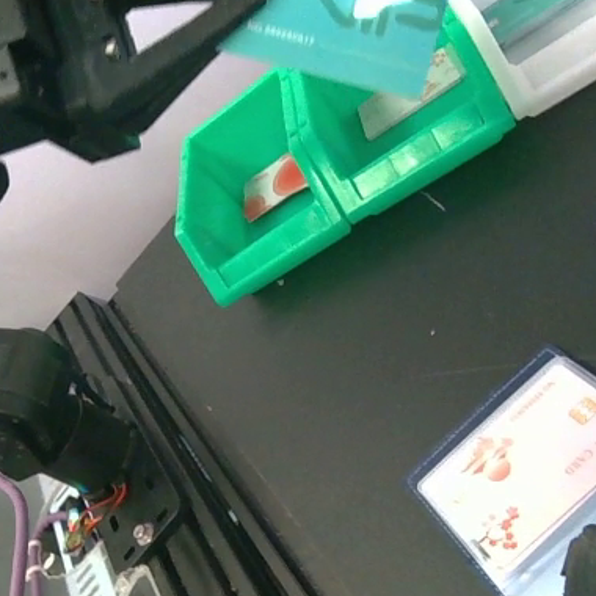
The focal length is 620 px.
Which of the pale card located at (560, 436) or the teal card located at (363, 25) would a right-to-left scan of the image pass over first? the pale card
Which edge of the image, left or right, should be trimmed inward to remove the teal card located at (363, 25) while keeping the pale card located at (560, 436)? left
